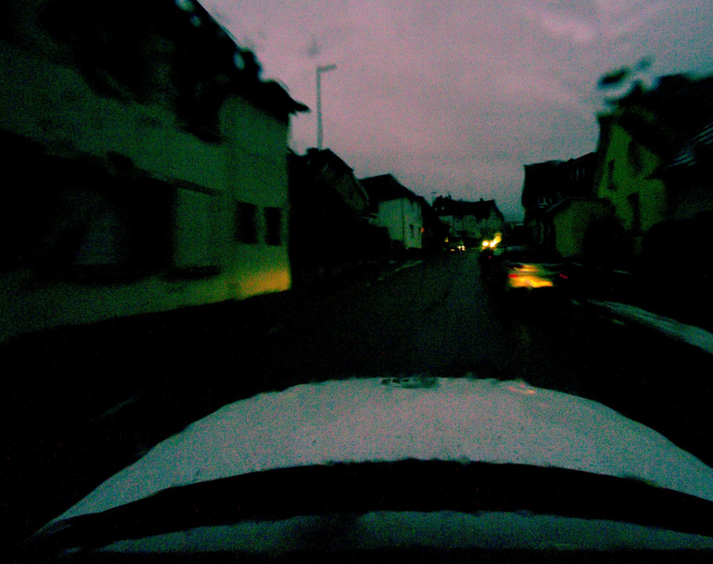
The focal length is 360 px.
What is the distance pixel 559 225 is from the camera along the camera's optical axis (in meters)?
21.8

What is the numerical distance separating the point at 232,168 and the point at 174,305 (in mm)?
3457

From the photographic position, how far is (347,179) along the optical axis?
1276 inches

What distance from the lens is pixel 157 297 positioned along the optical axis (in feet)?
23.9

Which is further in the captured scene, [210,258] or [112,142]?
[210,258]

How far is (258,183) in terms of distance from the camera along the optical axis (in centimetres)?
1012

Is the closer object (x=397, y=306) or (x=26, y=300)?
(x=26, y=300)

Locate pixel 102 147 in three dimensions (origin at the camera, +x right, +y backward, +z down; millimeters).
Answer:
(-3978, -6141, -2127)

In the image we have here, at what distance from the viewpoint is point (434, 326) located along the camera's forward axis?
6787 mm

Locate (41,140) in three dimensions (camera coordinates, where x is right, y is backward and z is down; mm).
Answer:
(-4243, -5371, -1932)

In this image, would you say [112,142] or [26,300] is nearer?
[26,300]

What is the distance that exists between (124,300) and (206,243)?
83.6 inches

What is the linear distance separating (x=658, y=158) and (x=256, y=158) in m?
13.7

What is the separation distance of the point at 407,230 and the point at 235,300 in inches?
1033

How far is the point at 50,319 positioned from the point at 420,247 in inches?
1377

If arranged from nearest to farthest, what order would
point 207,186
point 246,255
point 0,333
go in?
point 0,333 < point 207,186 < point 246,255

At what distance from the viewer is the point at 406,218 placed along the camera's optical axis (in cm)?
3365

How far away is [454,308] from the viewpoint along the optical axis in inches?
328

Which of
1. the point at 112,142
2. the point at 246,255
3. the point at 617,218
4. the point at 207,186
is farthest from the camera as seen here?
the point at 617,218

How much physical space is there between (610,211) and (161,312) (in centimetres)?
2060

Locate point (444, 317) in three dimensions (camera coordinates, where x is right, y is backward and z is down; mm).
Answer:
(1855, -7468, 722)

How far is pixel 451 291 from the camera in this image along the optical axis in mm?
11314

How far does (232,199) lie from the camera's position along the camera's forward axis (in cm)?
906
